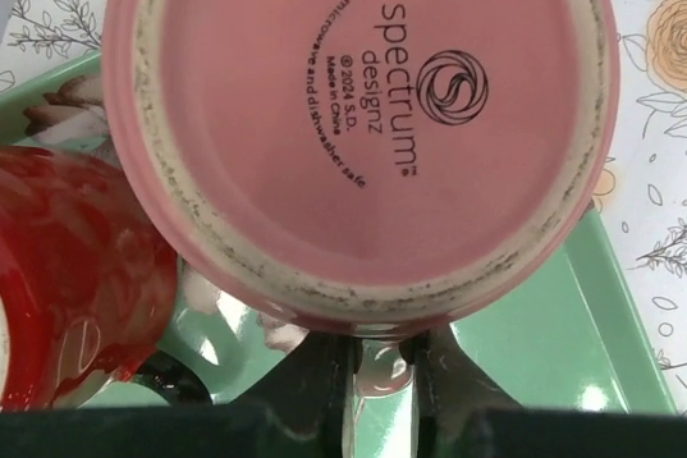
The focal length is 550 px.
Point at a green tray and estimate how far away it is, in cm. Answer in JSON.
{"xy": [557, 339], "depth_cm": 22.0}
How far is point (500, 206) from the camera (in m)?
0.10
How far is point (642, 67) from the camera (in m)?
0.21
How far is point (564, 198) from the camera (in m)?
0.10
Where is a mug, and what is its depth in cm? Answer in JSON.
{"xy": [360, 71], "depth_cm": 9.3}
